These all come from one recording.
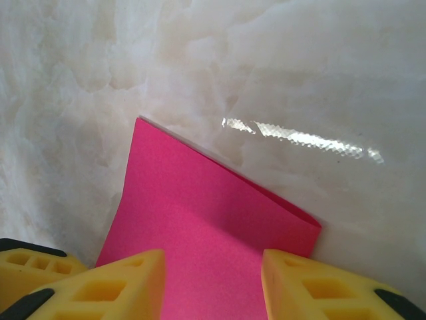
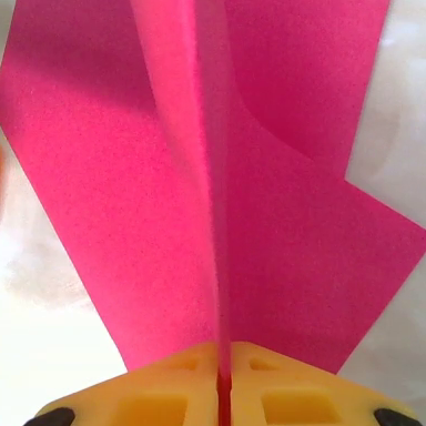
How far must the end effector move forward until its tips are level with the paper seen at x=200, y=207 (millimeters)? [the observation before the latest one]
21 millimeters from the fingertips.
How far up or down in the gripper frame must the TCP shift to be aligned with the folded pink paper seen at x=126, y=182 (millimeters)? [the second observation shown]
Roughly 29 millimeters up.
